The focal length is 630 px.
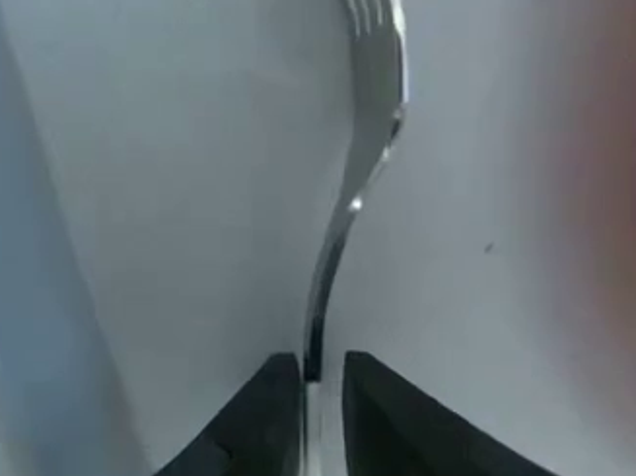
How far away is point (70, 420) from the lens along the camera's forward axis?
9.9 centimetres

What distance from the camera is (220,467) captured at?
0.207ft

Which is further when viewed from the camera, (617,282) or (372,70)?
(617,282)

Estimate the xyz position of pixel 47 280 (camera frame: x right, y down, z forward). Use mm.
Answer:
(-42, 7, 93)

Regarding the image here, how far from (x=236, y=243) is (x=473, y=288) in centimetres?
4.5

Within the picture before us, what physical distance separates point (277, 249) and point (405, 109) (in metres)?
0.031

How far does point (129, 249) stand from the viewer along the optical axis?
0.318ft

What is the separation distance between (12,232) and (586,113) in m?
0.099

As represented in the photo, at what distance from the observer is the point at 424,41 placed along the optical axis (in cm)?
10.6

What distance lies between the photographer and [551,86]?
0.115 metres

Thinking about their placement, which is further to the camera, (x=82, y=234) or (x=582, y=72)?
(x=582, y=72)

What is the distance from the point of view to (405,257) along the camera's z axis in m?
0.113

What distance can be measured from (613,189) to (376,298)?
0.050 meters

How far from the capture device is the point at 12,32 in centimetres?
8.6

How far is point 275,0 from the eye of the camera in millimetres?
97

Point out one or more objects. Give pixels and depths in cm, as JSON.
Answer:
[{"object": "fork", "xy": [358, 129], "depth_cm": 10.5}]

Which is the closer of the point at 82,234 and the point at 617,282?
the point at 82,234

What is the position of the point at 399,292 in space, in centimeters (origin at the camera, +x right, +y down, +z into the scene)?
(1.4, 1.0, 11.4)
